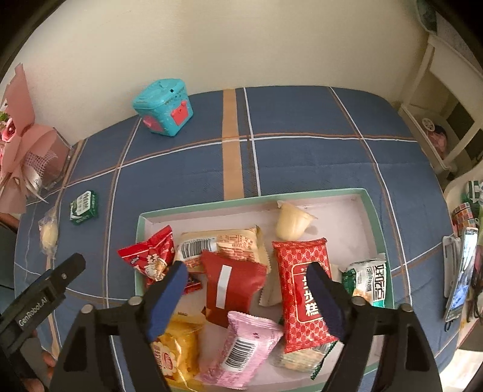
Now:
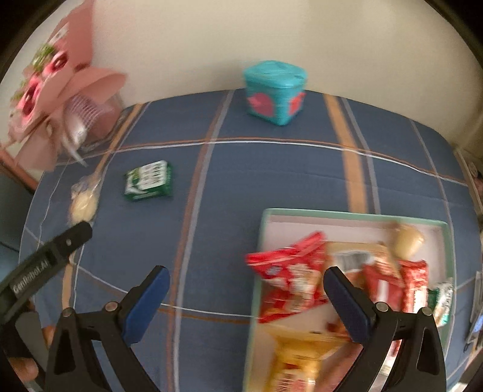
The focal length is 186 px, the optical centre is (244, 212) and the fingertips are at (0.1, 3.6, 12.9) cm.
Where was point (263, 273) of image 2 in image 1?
[131, 263]
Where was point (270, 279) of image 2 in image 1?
[134, 267]
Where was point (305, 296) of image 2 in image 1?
[156, 279]
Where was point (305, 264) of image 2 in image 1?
[157, 254]
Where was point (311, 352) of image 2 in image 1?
[176, 330]
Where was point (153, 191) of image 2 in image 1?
[85, 215]
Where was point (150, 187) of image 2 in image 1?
[82, 213]
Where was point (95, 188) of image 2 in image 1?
[53, 219]
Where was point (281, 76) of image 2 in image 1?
[156, 96]
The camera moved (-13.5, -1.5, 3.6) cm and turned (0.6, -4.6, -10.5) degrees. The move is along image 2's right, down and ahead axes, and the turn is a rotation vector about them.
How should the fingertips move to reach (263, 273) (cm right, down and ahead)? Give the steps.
Same point in image 1: (131, 263)
Lens distortion: too large to triangulate
Depth by eye ≈ 14.5 cm
Right of the camera = (x − centre x) × depth ÷ focal length = (263 − 244) × 14.5 ÷ 186 = 1.5 cm
Down from the camera = (y − centre y) × depth ÷ focal length = (273 − 212) × 14.5 ÷ 186 = 4.8 cm
Offset = (right, down, depth) − fingertips = (1.5, 4.8, 14.5) − (0.1, 3.6, 12.9) = (1.4, 1.2, 1.6) cm
Is that point where the fingertips would close? maybe
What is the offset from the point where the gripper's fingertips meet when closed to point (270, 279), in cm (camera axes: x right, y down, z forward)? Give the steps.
Same point in image 1: (134, 267)
Lens distortion: too large to triangulate
Depth by eye ≈ 14.3 cm
Right of the camera ≈ 2.1 cm
Down from the camera ≈ 5.4 cm
Offset = (right, down, depth) − fingertips = (2.1, 5.4, 14.3) − (0.1, 3.6, 12.9) = (2.0, 1.8, 1.4) cm
Is that point where the fingertips would close? no
